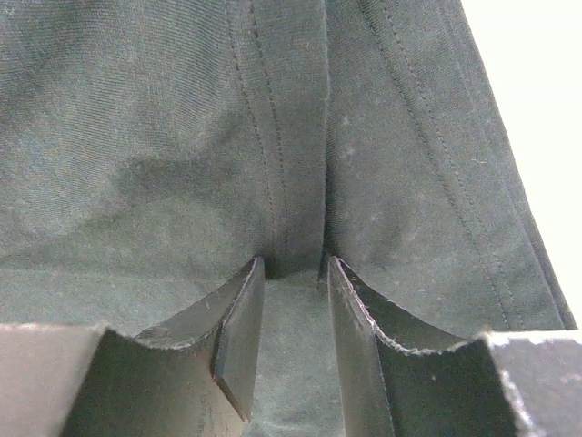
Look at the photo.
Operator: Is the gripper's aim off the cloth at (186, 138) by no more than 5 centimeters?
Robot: No.
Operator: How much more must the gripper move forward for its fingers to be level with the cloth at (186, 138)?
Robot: 0.9 centimeters.
